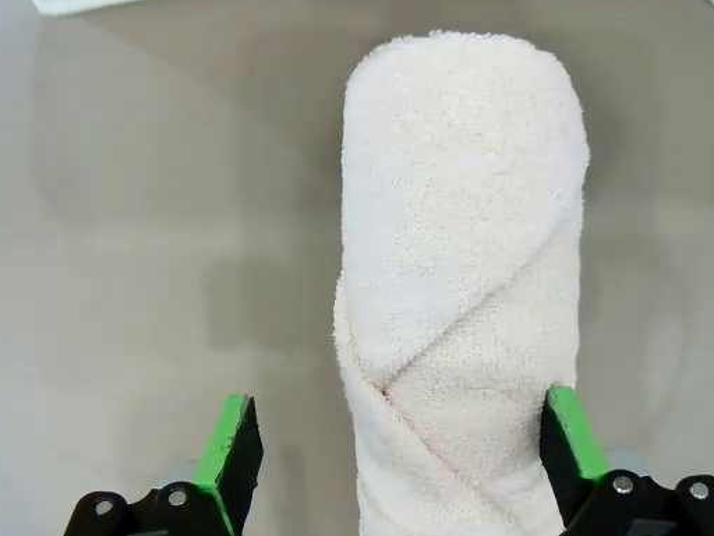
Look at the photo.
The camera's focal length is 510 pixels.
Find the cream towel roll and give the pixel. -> x=459, y=298
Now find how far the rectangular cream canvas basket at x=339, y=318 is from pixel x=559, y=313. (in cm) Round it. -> There isn't a rectangular cream canvas basket in this view.
